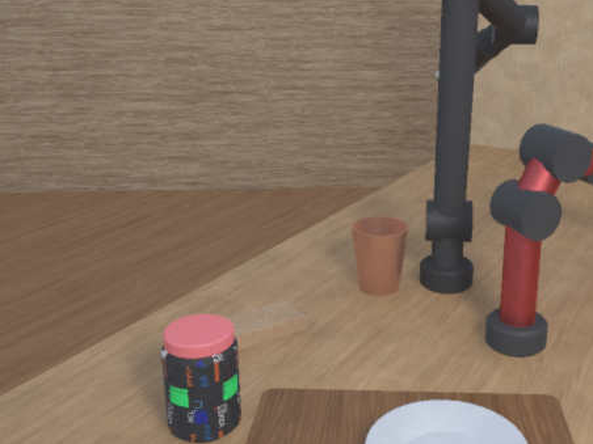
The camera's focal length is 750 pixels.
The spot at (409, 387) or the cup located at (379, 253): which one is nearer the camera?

the spot at (409, 387)

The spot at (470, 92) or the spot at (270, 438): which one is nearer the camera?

the spot at (270, 438)

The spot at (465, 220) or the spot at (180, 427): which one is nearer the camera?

the spot at (180, 427)

